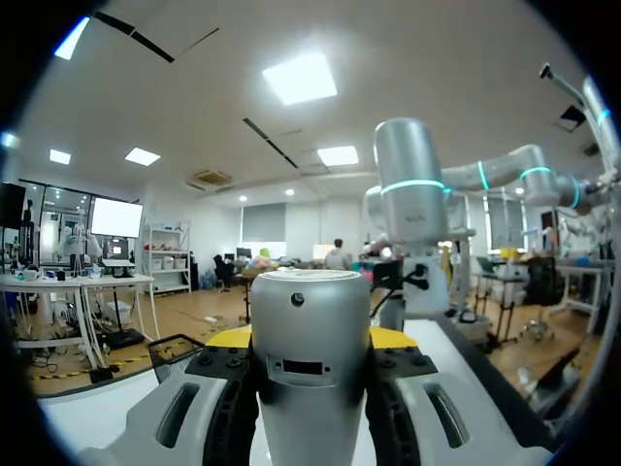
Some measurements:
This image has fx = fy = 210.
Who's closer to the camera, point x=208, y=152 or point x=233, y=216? point x=208, y=152
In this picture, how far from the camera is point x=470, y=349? 0.34 meters
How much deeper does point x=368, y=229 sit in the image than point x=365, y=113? 3.08 meters
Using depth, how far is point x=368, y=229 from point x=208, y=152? 4.09 meters
